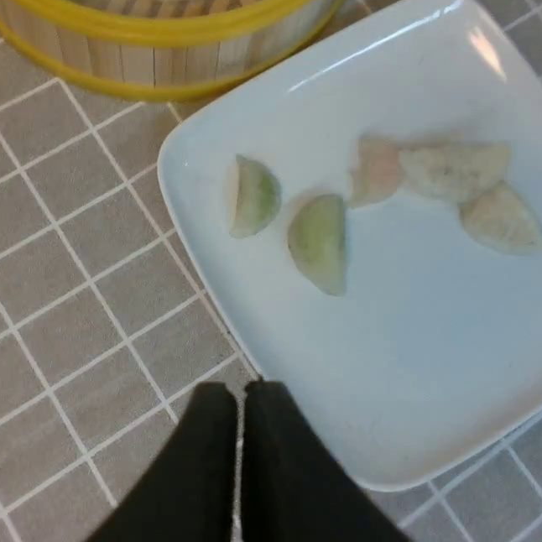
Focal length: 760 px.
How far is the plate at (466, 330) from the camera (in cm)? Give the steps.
True size ≈ 24.1 cm
Edge pixels: (287, 60), (535, 412)
Size in pixels = √((535 - 287)² + (412 - 60)²) = 431 px
Distance from the camera = focal length · true size / size in pixels = 760 · 24.1 / 431 = 42.5 cm
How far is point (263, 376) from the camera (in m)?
0.395
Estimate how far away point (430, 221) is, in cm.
44.3
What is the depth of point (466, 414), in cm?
41.1
